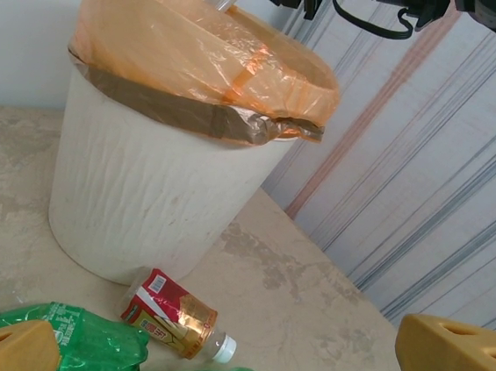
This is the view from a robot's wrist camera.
1. If a spotlight crossed the photo starting at the left edge, would it light the green bottle at pixel (104,351) after or before lighting the centre?
A: before
B: after
A
2. To group a napkin with the green bottle at pixel (104,351), which side of the photo, right or left, should it be placed on?
A: right
B: left
B
